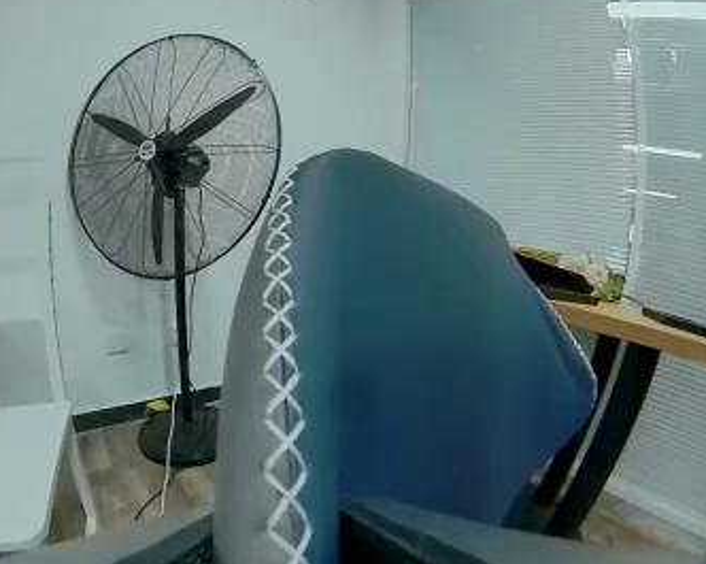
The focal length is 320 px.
depth from camera for the point at [54, 467]
[m] Leave out the unit.
0.300
Estimate the camera's range to the backrest at pixel [396, 375]. [m] Leave out the unit.
0.130
Distance between the backrest at pixel [396, 375] and the point at [79, 441] please
[m] Leave out the unit.
1.392
Which of these is closer to the viewer: the point at [86, 358] or the point at [207, 409]?
point at [86, 358]
Distance from camera to the point at [79, 441] minus distance to the point at [269, 277]: what is it? [m] Leave out the unit.
0.754
